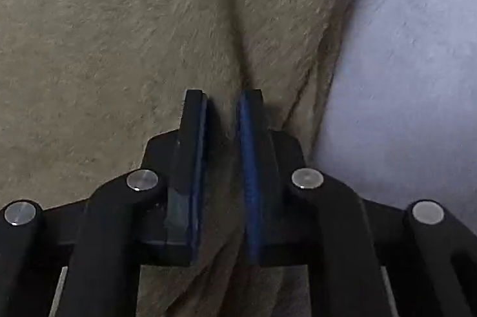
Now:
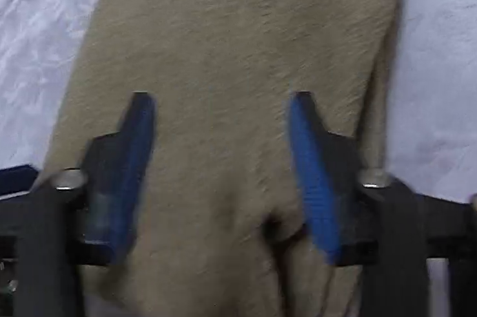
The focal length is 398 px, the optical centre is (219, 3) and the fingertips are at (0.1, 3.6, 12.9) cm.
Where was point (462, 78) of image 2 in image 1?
[429, 89]
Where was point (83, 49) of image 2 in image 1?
out of view
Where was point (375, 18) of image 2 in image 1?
[314, 2]
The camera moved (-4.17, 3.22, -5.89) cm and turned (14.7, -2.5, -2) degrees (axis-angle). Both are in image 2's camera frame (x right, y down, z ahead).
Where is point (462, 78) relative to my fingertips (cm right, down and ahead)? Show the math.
In image 1: (429, 89)
Lens distortion: large, but it has little effect on this depth
Without the rotation = (429, 89) rotated by (-14.7, 2.5, 2) degrees = (469, 218)
Shift in y = 218 - 78 = 140 px
Pixels from centre = 218 - 3 = 215 px
Depth = (focal length * move down - pixels from centre * move ahead) / shift = (398 * 3.22 - 215 * (-5.89)) / 140 = (1281.56 - (-1266.35)) / 140 = 2547.91 / 140 = 18.2 cm
Right of the camera: about 13.0 cm
Down from the camera: about 4.0 cm
Offset = (right, down, depth) - fingertips = (13.0, 4.0, 18.2) - (0.1, 3.6, 12.9) = (12.9, 0.4, 5.3) cm
Would closing now pinch that exact spot? no
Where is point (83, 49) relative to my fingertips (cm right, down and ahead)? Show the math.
In image 1: out of view, so can't triangulate
Depth by eye: about 28.1 cm
Right of the camera: about -10.1 cm
Down from the camera: about 3.4 cm
Offset = (right, down, depth) - fingertips = (-10.1, 3.4, 28.1) - (0.1, 3.6, 12.9) = (-10.2, -0.2, 15.2) cm
Would closing now pinch that exact spot? no
